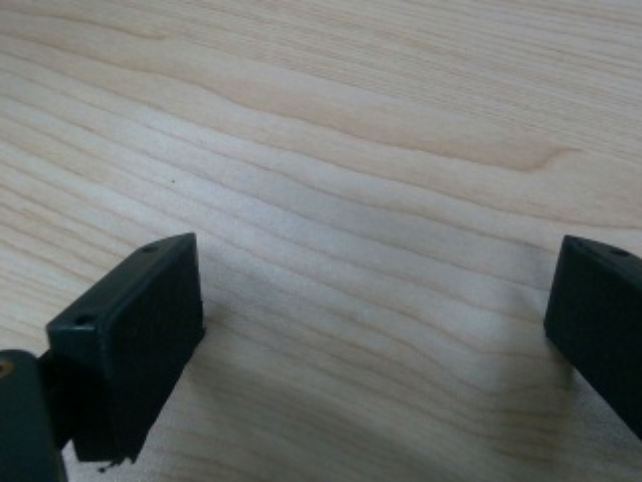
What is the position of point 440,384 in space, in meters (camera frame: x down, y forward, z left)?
(0.031, 0.094, -0.026)

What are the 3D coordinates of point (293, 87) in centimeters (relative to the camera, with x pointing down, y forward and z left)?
(-4.8, 13.6, 0.8)

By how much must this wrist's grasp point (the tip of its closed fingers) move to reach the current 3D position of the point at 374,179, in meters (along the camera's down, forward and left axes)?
(-0.025, 0.007, -0.003)

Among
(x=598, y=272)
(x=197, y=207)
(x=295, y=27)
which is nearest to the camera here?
(x=598, y=272)

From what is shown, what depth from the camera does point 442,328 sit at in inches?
3.92

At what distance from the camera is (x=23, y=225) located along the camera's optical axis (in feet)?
0.379

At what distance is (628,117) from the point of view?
0.127m

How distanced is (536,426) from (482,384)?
0.013 metres

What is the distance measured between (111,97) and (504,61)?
0.125 m

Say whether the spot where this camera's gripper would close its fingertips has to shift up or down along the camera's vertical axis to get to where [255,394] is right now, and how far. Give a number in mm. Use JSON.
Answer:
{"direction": "down", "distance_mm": 25}

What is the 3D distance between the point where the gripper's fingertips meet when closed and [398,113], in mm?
51

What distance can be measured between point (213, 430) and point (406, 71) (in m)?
0.116

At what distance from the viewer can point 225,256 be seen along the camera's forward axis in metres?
0.110

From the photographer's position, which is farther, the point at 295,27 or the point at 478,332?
the point at 295,27

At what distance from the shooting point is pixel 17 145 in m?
0.128

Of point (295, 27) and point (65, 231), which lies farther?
point (295, 27)

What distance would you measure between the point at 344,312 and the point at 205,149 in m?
0.062

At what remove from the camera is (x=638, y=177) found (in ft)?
0.384

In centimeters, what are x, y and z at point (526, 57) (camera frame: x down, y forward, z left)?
(-6.0, 14.0, -6.7)

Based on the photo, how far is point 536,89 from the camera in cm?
13.3

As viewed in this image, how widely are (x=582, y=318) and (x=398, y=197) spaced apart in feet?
0.174

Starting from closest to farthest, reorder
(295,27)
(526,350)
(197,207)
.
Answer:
(526,350), (197,207), (295,27)

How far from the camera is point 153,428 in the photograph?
0.092 metres

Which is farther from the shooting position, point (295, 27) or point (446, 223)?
point (295, 27)

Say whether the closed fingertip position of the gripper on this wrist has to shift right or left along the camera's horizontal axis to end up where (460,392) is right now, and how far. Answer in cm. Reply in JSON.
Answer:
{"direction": "right", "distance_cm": 1.9}

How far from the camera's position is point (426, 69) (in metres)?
0.138
